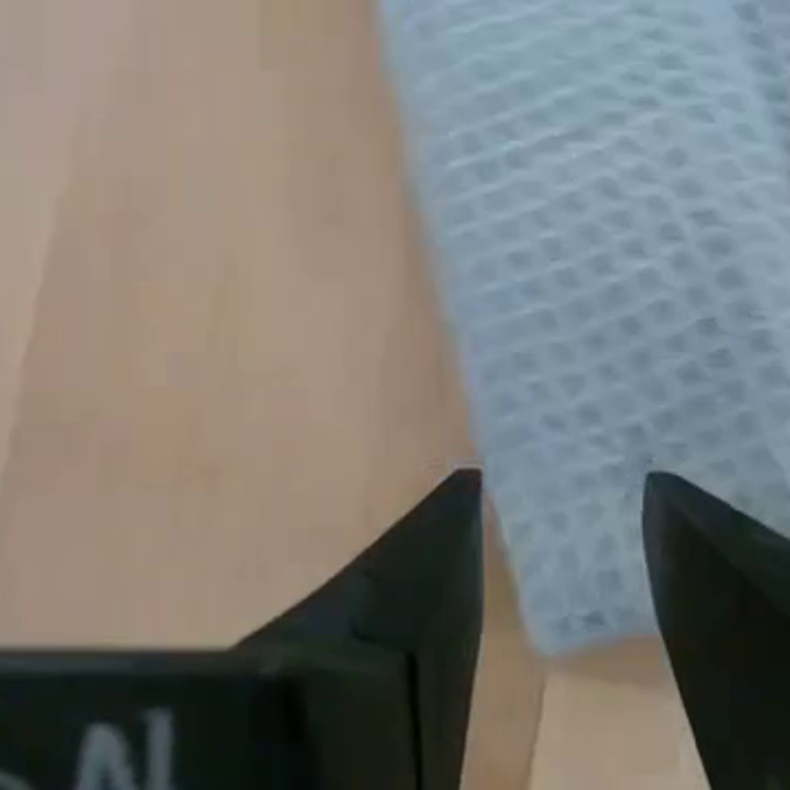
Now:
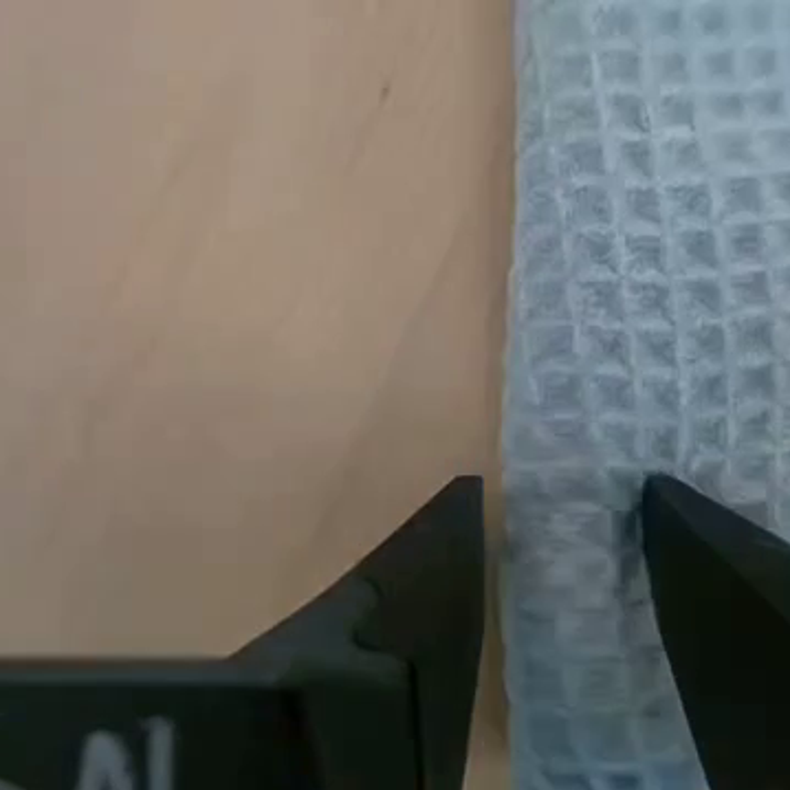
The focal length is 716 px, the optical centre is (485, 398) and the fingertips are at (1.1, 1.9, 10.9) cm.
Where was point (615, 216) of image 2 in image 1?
[493, 243]
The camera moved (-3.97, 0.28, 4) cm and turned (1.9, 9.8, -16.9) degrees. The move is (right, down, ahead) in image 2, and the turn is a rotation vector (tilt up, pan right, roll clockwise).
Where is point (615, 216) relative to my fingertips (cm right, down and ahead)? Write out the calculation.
In image 1: (493, 243)
Lens distortion: small
Corrected for the turn = (493, 243) rotated by (-1.9, -9.8, 16.9) degrees = (413, 257)
Parallax in x = 413 - 615 = -202 px
Pixels from centre = 413 - 485 = -72 px
Depth = (focal length * move right - pixels from centre * move ahead) / parallax = (716 * (-3.97) - (-72) * 4) / (-202) = (-2842.52 - (-288)) / (-202) = -2554.52 / (-202) = 12.6 cm
Right of the camera = (x - centre x) * depth / focal length = (615 - 485) * 12.6 / 716 = 2.3 cm
Down from the camera = (y - centre y) * depth / focal length = (216 - 398) * 12.6 / 716 = -3.2 cm
Offset = (right, down, depth) - fingertips = (2.3, -3.2, 12.6) - (1.1, 1.9, 10.9) = (1.2, -5.1, 1.7) cm
Is that point where the fingertips would close? no
